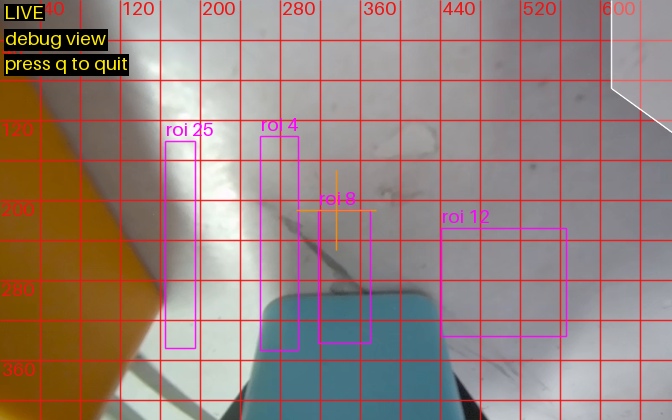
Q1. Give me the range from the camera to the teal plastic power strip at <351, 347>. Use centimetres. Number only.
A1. 6.6

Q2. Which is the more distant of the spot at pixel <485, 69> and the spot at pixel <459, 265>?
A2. spot at pixel <459, 265>

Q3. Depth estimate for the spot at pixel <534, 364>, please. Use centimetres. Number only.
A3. 10.2

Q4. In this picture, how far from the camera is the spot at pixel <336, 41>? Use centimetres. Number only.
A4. 4.1

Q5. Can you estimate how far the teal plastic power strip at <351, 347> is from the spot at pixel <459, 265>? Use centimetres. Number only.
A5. 3.2

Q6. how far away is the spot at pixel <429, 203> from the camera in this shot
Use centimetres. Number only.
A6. 5.8

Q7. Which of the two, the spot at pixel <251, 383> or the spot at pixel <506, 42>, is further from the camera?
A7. spot at pixel <251, 383>

